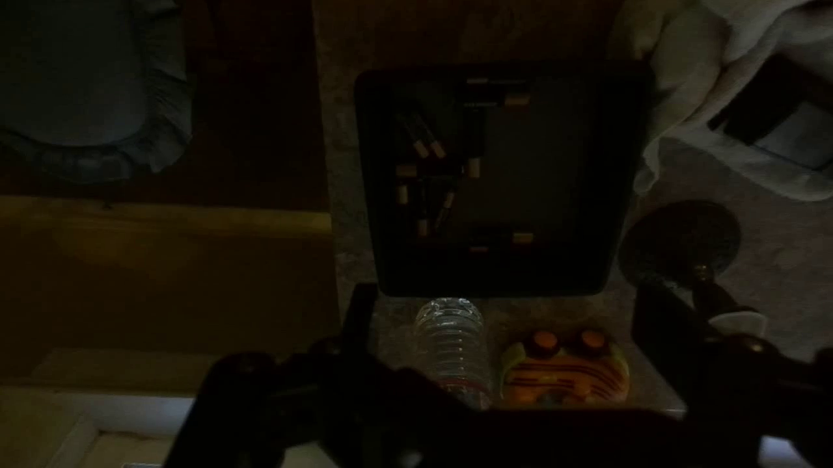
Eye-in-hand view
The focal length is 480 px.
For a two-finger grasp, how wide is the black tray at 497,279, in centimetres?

Probably around 17.2 cm.

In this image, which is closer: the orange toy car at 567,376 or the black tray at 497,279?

The black tray is closer.

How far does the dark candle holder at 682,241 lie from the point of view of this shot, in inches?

Roughly 14.8 in from the viewpoint.

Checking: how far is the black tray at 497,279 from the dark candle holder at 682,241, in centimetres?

The distance is about 15.1 cm.

